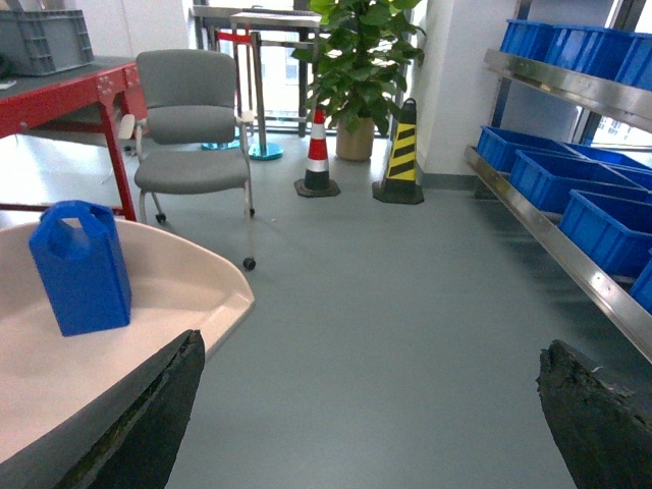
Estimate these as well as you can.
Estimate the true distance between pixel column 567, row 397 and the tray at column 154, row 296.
31.5 centimeters
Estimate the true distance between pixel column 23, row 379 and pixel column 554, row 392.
31.1 centimeters
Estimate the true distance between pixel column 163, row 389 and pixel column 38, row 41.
202.7 centimeters
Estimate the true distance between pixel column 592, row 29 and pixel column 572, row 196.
61.9 centimeters
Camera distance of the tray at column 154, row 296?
33.4 centimeters
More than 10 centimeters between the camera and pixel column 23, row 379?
Yep
